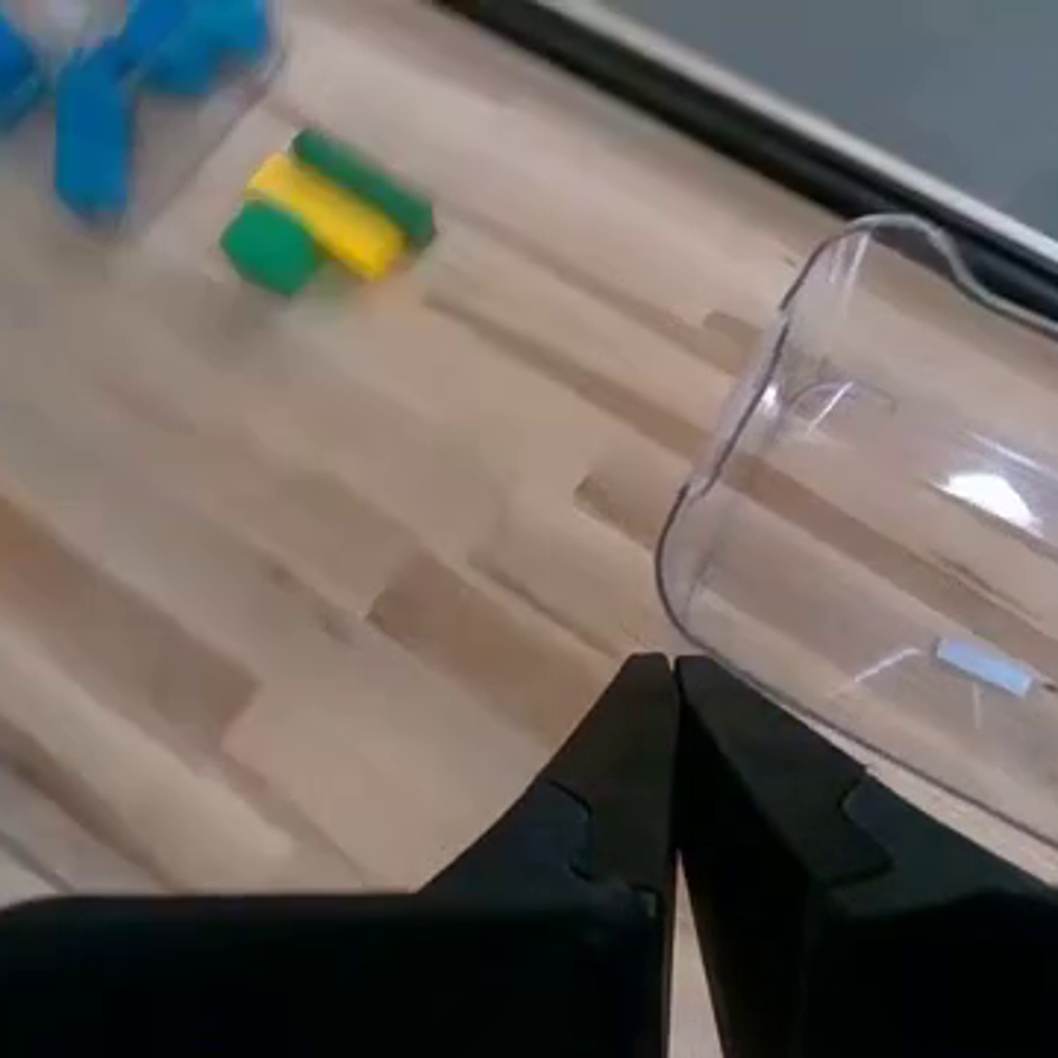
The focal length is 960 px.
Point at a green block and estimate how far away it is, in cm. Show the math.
Pixel: (321, 151)
Endpoints: (301, 133), (433, 233)
Size in pixels = √((433 - 301)² + (233 - 133)²) = 166 px
Physical size ≈ 7.8 cm
Depth = focal length × physical size / size in pixels = 960 × 7.8 / 166 = 45.1 cm
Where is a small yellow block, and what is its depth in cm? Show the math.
Pixel: (354, 233)
Endpoints: (262, 167), (395, 263)
Size in pixels = √((395 - 262)² + (263 - 167)²) = 164 px
Physical size ≈ 7.7 cm
Depth = focal length × physical size / size in pixels = 960 × 7.7 / 164 = 45.1 cm
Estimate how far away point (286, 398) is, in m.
0.43
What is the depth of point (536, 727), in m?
0.39
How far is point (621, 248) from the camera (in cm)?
44.9
